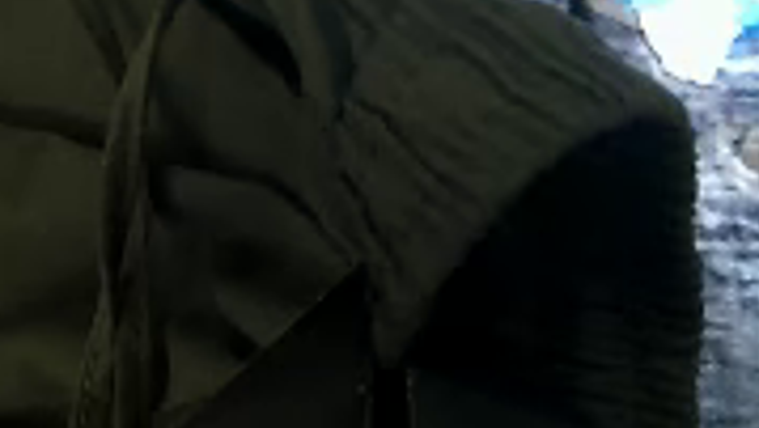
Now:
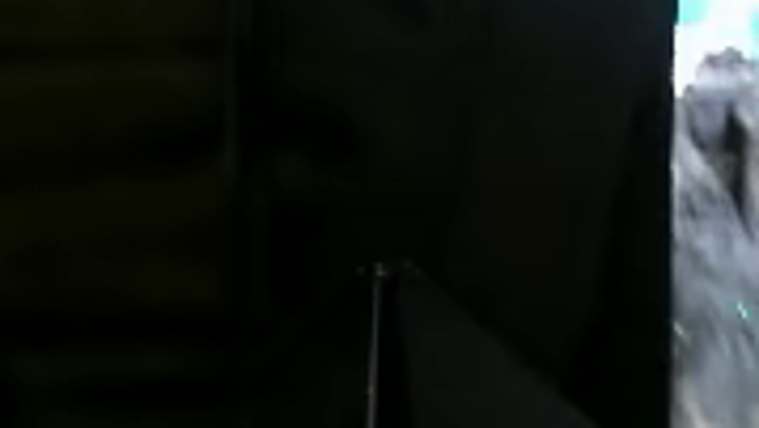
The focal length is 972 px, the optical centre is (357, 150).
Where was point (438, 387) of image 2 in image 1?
on the gripper
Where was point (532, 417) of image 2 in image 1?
on the gripper
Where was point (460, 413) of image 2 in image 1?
on the gripper
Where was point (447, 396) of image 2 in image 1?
on the gripper
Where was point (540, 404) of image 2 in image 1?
on the gripper
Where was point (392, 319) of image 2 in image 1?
on the gripper
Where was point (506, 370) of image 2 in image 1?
on the gripper
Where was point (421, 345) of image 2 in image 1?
on the gripper
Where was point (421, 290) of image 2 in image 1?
on the gripper
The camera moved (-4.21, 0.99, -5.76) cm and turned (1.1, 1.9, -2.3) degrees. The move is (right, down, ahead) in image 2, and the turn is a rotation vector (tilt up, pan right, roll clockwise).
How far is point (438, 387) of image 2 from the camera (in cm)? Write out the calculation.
Same point in image 1: it moves with the camera, so can't triangulate
Depth: about 11.8 cm
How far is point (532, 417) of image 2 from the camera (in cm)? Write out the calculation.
Same point in image 1: it moves with the camera, so can't triangulate
Depth: about 10.9 cm
